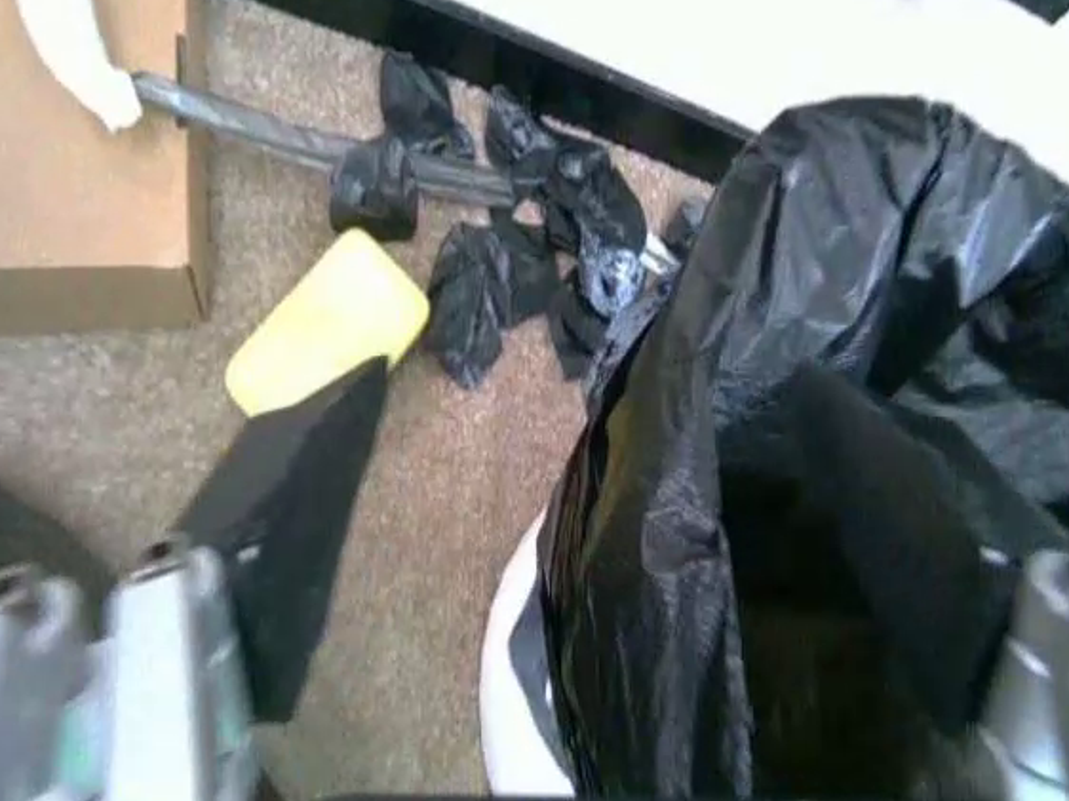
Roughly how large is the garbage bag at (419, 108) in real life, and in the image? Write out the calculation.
Physical size: about 5.3 cm
Edges: (384, 124), (449, 96)
Apparent size = sqrt((449 - 384)^2 + (124 - 96)^2) = 71 px
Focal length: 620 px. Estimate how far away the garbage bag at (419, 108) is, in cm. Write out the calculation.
Distance from the camera = focal length * physical size / apparent size = 620 * 5.3 / 71 = 46.3 cm
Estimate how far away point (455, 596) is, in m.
0.382
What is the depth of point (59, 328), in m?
0.337
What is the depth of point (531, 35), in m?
0.442
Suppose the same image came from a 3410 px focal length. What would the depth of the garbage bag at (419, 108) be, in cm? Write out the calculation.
Distance from the camera = focal length * physical size / apparent size = 3410 * 5.3 / 71 = 254.5 cm
